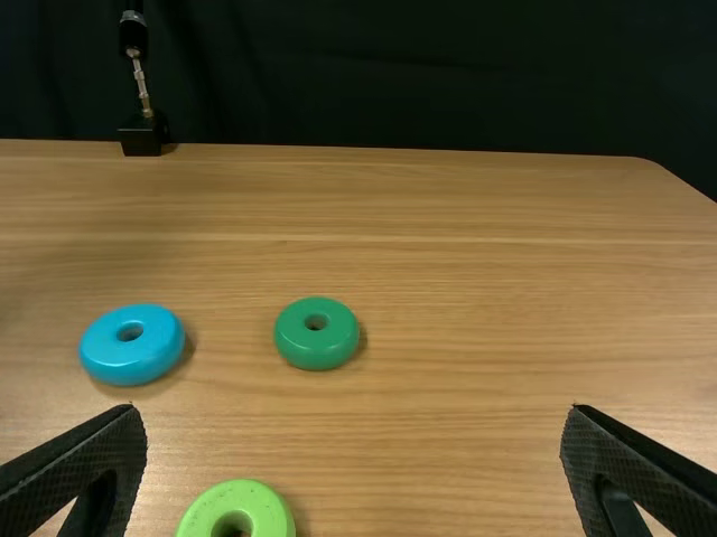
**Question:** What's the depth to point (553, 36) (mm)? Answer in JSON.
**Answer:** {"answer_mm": 600}

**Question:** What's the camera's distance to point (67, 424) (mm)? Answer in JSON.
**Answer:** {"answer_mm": 248}

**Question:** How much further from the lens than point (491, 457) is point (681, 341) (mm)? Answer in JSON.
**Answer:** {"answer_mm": 82}

